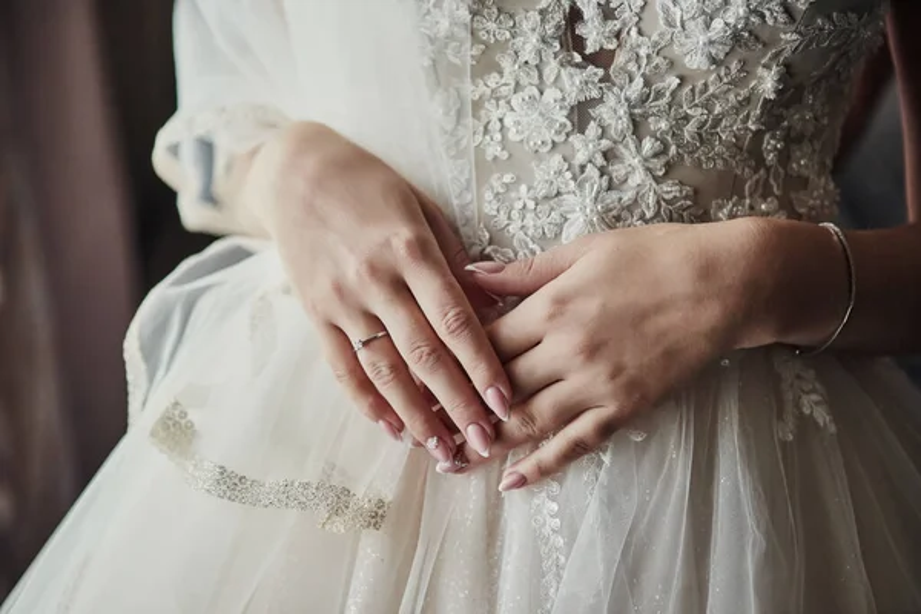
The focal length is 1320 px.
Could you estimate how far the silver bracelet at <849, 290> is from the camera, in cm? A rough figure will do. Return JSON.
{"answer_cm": 62}

